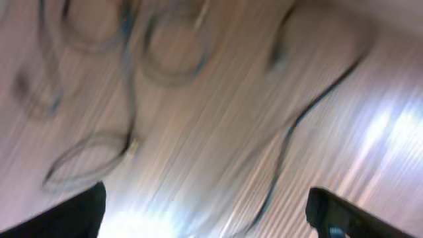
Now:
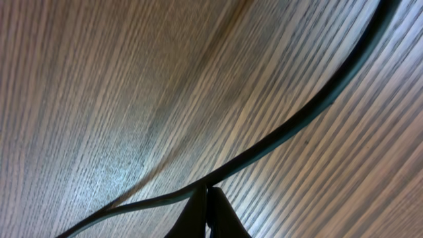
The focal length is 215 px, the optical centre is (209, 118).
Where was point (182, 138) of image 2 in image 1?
[211, 214]
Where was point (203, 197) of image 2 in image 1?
on the gripper
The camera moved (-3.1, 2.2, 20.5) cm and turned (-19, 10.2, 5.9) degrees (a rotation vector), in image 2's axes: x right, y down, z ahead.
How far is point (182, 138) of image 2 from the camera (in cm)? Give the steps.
Match in image 1: (211, 214)
Lens distortion: small
Corrected for the turn = (211, 214) rotated by (19, -10.2, -5.9) degrees = (179, 139)
Disparity in x = 179 - 182 = -3 px, too small to triangulate
Estimated depth ≈ 14.3 cm
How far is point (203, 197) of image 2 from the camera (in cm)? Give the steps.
Match in image 1: it moves with the camera, so can't triangulate
Estimated depth ≈ 7.9 cm
